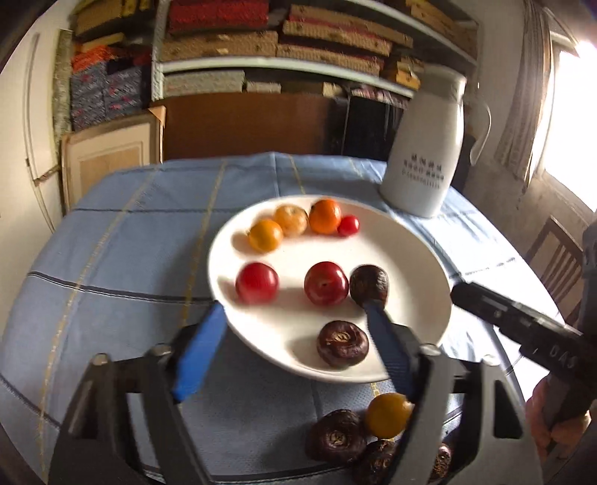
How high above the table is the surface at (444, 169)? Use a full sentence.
Relative to the table, the height of the surface at (444, 169) is 10.5 centimeters.
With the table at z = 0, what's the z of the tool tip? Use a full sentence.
The tool tip's height over the table is 7.2 centimeters.
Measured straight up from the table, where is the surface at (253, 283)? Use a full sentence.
The surface at (253, 283) is 4.0 centimeters above the table.
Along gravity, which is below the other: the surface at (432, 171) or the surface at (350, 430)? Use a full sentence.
Of the surface at (432, 171) and the surface at (350, 430), the surface at (350, 430) is lower.
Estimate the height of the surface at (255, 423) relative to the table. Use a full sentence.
Relative to the table, the height of the surface at (255, 423) is 0.0 centimeters.
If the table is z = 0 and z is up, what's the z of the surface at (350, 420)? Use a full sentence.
The surface at (350, 420) is 2.2 centimeters above the table.
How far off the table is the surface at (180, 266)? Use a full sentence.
Relative to the table, the height of the surface at (180, 266) is 0.0 centimeters.
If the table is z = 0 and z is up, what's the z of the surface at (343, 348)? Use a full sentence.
Relative to the table, the height of the surface at (343, 348) is 3.2 centimeters.
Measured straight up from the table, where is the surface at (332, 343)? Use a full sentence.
Measured up from the table, the surface at (332, 343) is at 3.2 centimeters.
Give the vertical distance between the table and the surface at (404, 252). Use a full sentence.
Measured up from the table, the surface at (404, 252) is at 1.6 centimeters.
